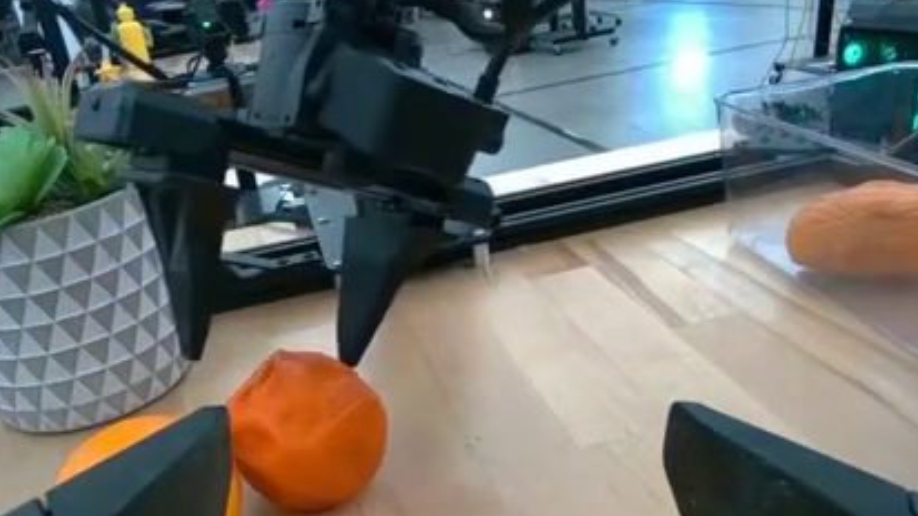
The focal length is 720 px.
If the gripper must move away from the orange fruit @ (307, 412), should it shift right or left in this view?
right
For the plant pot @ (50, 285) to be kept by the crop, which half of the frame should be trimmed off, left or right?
right
